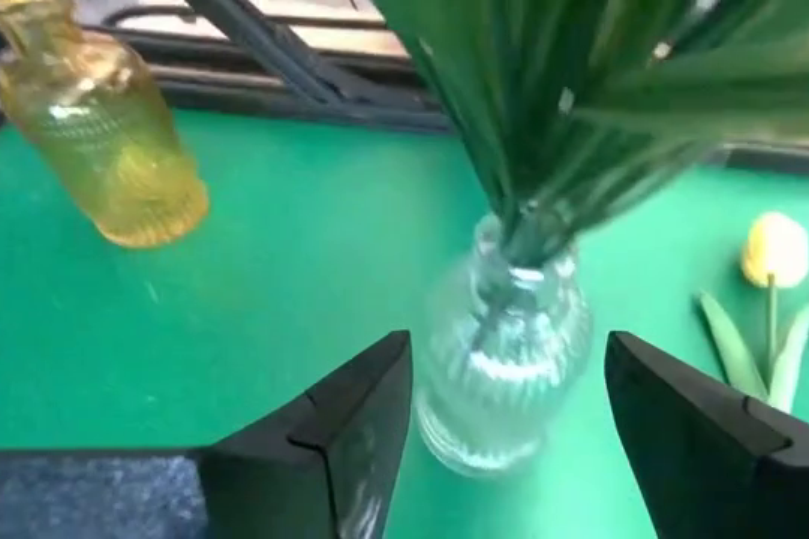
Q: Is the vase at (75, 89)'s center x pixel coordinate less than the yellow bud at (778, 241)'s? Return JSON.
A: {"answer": "yes"}
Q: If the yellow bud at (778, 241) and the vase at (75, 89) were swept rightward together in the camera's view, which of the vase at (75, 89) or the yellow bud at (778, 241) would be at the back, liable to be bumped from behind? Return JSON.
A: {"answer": "the vase"}
